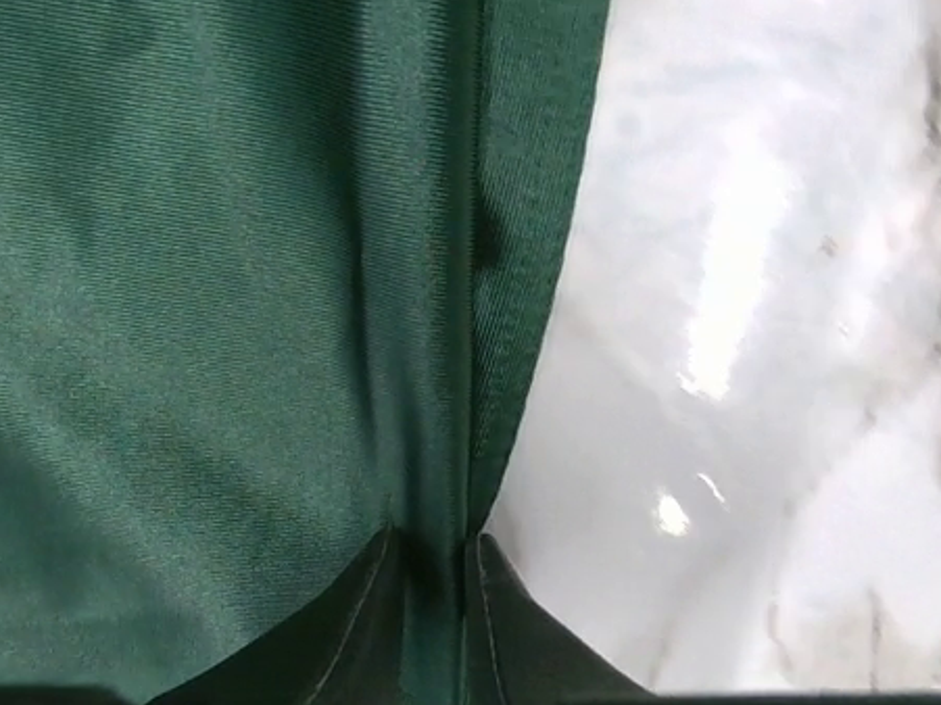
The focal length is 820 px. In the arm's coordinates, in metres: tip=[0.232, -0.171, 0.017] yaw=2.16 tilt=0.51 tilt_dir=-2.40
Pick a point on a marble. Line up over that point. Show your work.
Marble: at (823, 457)
Where the gripper would land: (433, 550)
Gap right in the picture ~ 0.069 m
Gap up in the picture ~ 0.018 m
Picture right, in the arm's axes = (cos(yaw), sin(yaw)) = (cos(2.16), sin(2.16)) = (-0.556, 0.831)
Picture up, in the arm's axes = (-sin(yaw), cos(yaw)) = (-0.831, -0.556)
Move = gap right * picture right + gap up * picture up = 0.069 * (-0.556, 0.831) + 0.018 * (-0.831, -0.556) = (-0.053, 0.047) m
New position = tip + move = (0.232, -0.171) + (-0.053, 0.047) = (0.179, -0.124) m
Length of the move = sqrt((-0.053)**2 + 0.047**2) = 0.071 m
Lined up to begin with (within 0.02 m)? 0.071 >= 0.02, so no
